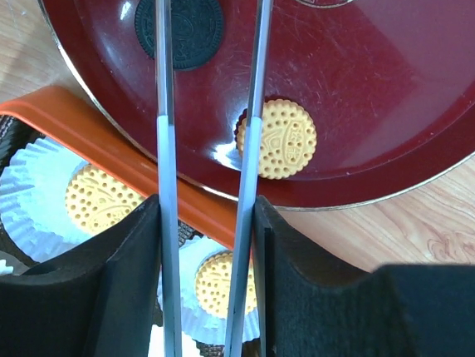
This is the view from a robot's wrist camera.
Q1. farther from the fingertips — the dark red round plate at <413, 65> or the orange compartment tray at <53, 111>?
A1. The dark red round plate.

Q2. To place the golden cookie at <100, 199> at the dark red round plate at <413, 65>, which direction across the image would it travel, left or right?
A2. Right.

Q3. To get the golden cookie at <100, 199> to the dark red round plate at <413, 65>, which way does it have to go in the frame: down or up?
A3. Up.

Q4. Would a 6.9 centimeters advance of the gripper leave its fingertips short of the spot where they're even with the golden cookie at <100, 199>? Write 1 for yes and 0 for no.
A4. 0

